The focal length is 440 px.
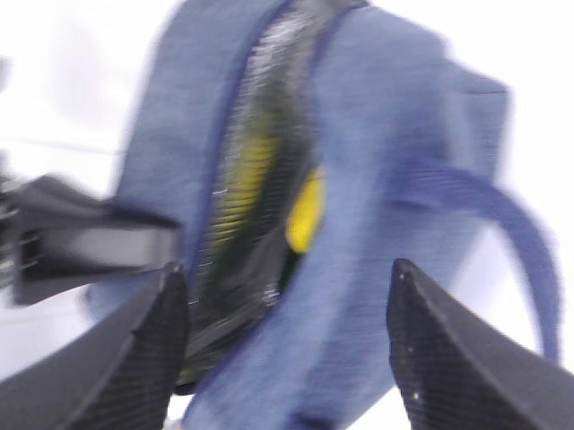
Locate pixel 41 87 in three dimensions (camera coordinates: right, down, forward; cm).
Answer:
(-30.9, -14.0, 55.6)

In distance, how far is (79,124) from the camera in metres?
0.561

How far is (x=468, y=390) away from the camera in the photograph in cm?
7.3

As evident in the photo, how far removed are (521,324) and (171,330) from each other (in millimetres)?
250

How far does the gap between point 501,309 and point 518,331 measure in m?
0.016

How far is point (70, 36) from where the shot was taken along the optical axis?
21.05 inches

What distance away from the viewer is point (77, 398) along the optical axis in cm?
6.4

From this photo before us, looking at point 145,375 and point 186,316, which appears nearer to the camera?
point 145,375

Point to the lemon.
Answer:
(306, 211)

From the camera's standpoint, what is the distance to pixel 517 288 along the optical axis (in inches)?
10.96

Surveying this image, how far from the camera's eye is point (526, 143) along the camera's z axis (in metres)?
0.273

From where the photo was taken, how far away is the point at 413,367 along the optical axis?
0.102 meters

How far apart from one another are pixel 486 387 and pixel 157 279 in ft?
0.242

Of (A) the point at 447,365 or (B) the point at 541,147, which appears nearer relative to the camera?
(A) the point at 447,365

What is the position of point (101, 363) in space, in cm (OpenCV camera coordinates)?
(-3.1, 2.8, 7.4)

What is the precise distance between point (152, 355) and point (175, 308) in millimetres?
15

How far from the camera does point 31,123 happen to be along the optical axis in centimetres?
57.1

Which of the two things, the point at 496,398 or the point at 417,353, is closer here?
the point at 496,398
